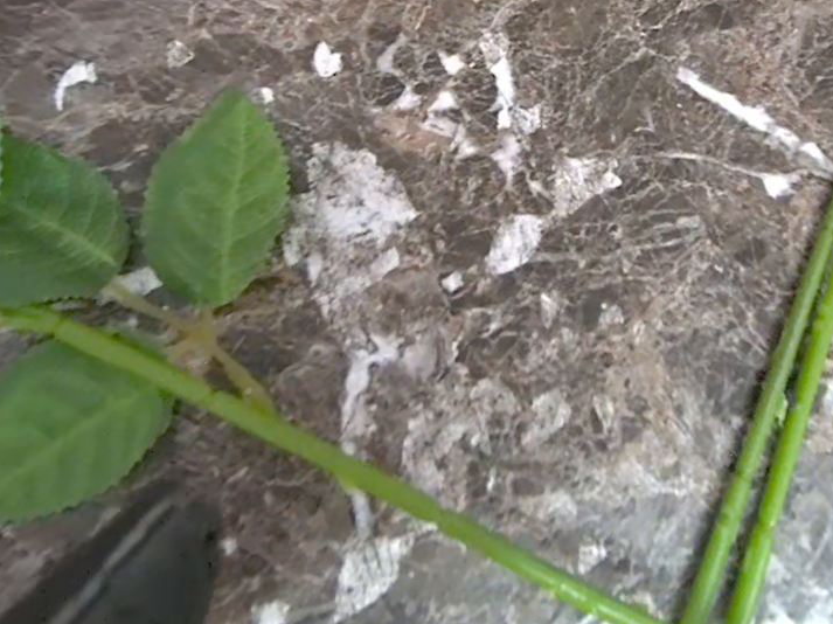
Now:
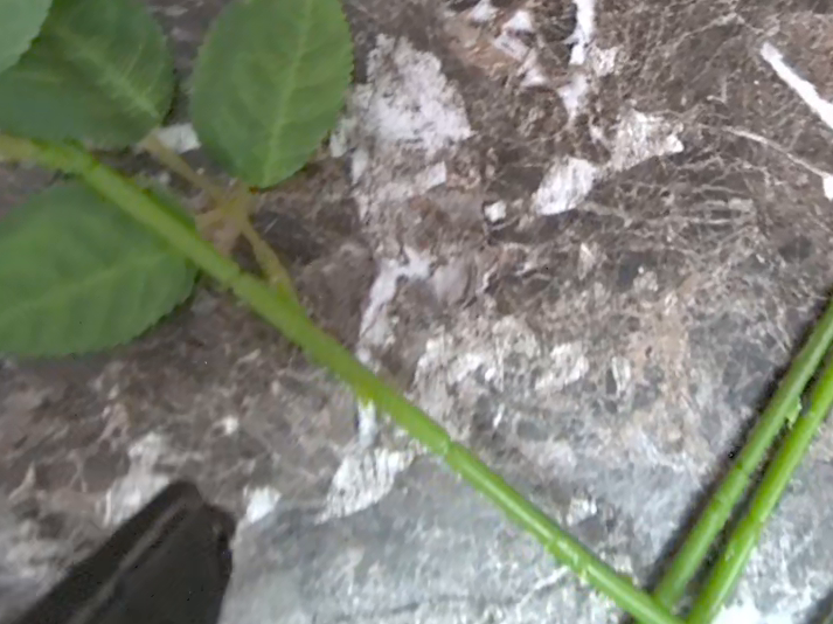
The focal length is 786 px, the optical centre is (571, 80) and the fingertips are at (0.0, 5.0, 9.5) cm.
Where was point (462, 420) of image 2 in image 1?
[456, 491]
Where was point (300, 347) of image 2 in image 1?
[287, 454]
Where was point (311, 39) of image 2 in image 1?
[247, 160]
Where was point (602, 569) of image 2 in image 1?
[627, 612]
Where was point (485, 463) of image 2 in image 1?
[489, 530]
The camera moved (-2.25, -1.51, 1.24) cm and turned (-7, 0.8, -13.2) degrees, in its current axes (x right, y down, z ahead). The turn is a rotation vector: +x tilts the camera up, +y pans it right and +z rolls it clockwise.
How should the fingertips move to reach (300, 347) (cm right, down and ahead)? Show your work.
In image 1: (287, 454)
Lens distortion: small
With the camera's turn undone = (287, 454) rotated by (7, -0.8, 13.2) degrees = (223, 273)
Shift in x = 223 - 300 = -77 px
Pixels from centre = 223 - 571 = -348 px
Depth = (focal length * move right - pixels from centre * move ahead) / shift = (786 * (-2.25) - (-348) * 1.24) / (-77) = (-1768.5 - (-431.52)) / (-77) = -1336.98 / (-77) = 17.4 cm
Right of the camera: about -6.0 cm
Down from the camera: about 5.5 cm
From the fingertips = (right, down, depth) - fingertips = (-6.0, 5.5, 17.4) - (0.0, 5.0, 9.5) = (-6.0, 0.5, 7.9) cm
If I closed now, would that point be between the fingertips? no
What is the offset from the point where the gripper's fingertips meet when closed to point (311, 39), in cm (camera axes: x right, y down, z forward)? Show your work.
In image 1: (247, 160)
Lens distortion: small
With the camera's turn undone = (247, 160) rotated by (7, -0.8, 13.2) degrees = (235, -13)
Shift in x = 235 - 311 = -76 px
Pixels from centre = 235 - 571 = -336 px
Depth = (focal length * move right - pixels from centre * move ahead) / shift = (786 * (-2.25) - (-336) * 1.24) / (-76) = (-1768.5 - (-416.64)) / (-76) = -1351.86 / (-76) = 17.8 cm
Right of the camera = (x - centre x) * depth / focal length = (311 - 571) * 17.8 / 786 = -5.9 cm
Down from the camera = (y - centre y) * depth / focal length = (39 - 80) * 17.8 / 786 = -0.9 cm
From the fingertips = (right, down, depth) - fingertips = (-5.9, -0.9, 17.8) - (0.0, 5.0, 9.5) = (-5.9, -5.9, 8.3) cm
If I closed now, would that point be between the fingertips? no
